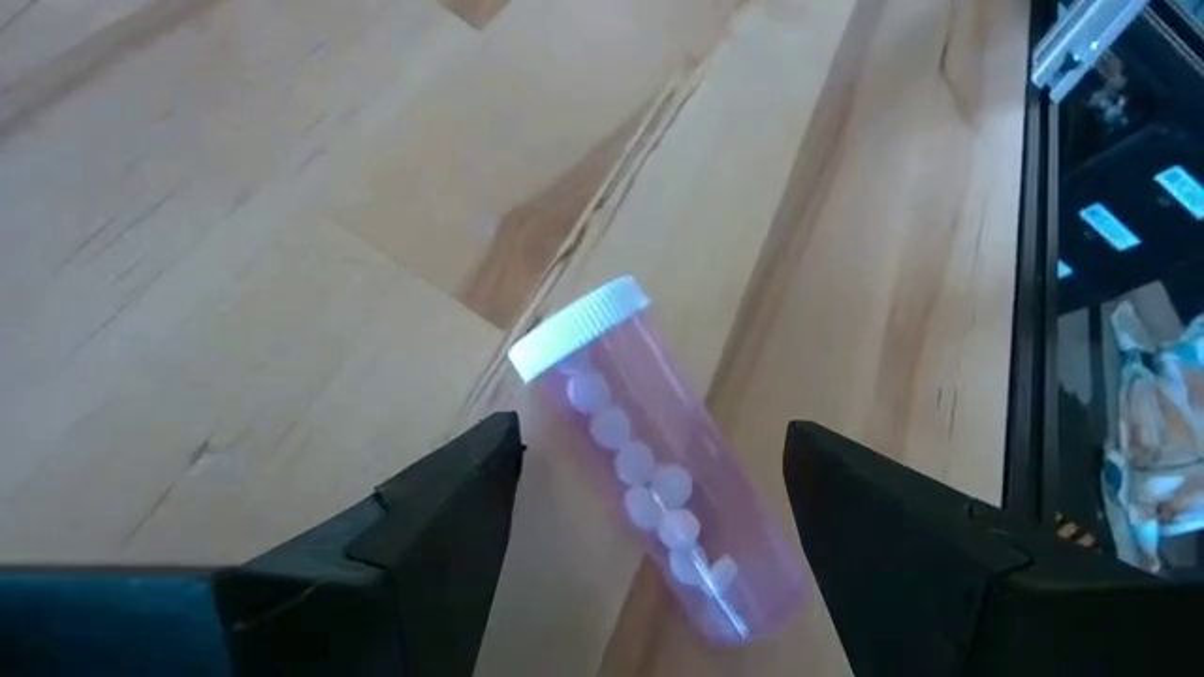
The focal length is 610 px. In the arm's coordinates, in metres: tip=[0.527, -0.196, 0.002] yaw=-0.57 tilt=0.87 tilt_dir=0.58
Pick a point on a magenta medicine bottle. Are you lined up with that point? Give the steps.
Magenta medicine bottle: pixel (657, 469)
Spot straight below the gripper: (657, 451)
Offset right in the picture ≈ 0.001 m
Offset up in the picture ≈ -0.003 m
Picture right, in the arm's axes = (cos(yaw), sin(yaw)) = (cos(-0.57), sin(-0.57)) = (0.842, -0.540)
Picture up, in the arm's axes = (-sin(yaw), cos(yaw)) = (0.540, 0.842)
Move = offset right × picture right + offset up × picture up = 0.001 × (0.842, -0.540) + (-0.003) × (0.540, 0.842) = (-0.001, -0.003) m
Target = tip + move = (0.527, -0.196) + (-0.001, -0.003) = (0.526, -0.199) m
Distance to move = √((-0.001)² + (-0.003)²) = 0.003 m
Lined up (within 0.02 m)? 0.003 < 0.02, so yes
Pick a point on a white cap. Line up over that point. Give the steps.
White cap: pixel (586, 330)
Spot straight below the gripper: (657, 451)
Offset right in the picture ≈ -0.020 m
Offset up in the picture ≈ 0.015 m
Picture right, in the arm's axes = (cos(yaw), sin(yaw)) = (cos(-0.57), sin(-0.57)) = (0.842, -0.540)
Picture up, in the arm's axes = (-sin(yaw), cos(yaw)) = (0.540, 0.842)
Move = offset right × picture right + offset up × picture up = -0.020 × (0.842, -0.540) + 0.015 × (0.540, 0.842) = (-0.009, 0.023) m
Target = tip + move = (0.527, -0.196) + (-0.009, 0.023) = (0.518, -0.173) m
Distance to move = √((-0.009)² + 0.023²) = 0.025 m
Lined up to begin with (within 0.02 m)? 0.025 ≥ 0.02, so no
